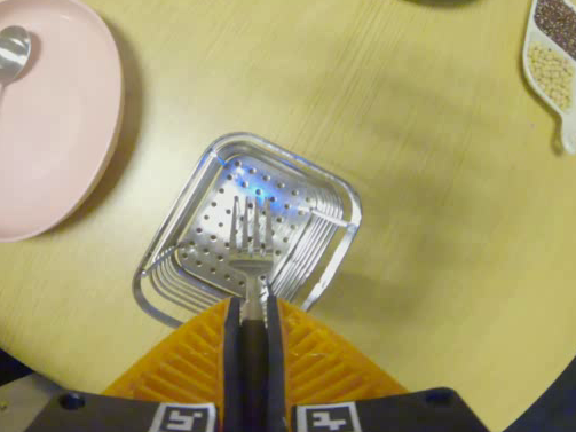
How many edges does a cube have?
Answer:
12 edges
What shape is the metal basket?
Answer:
It is a rectangle with rounded corners.
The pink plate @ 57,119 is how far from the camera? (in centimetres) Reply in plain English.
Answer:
From the lens, the pink plate @ 57,119 is about 24.3 cm away.
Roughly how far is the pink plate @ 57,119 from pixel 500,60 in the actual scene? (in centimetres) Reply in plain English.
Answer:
Straight-line distance, the pink plate @ 57,119 to pixel 500,60: 39.7 cm.
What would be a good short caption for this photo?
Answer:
Gripper and fork over a metal basket
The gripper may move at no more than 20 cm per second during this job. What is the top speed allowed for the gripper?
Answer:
20 cm per second
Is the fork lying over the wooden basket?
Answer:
The basket is metal, not wooden.
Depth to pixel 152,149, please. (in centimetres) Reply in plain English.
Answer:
From where the picture was taken, pixel 152,149 is about 26.3 cm away.
